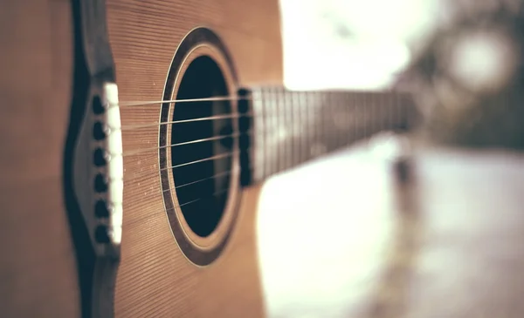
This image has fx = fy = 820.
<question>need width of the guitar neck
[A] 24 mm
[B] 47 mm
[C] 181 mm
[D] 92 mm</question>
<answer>[B]</answer>
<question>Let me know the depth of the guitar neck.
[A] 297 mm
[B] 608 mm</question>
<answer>[B]</answer>
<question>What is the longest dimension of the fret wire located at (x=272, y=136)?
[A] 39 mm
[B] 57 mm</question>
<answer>[B]</answer>
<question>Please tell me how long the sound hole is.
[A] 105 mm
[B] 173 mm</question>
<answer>[A]</answer>
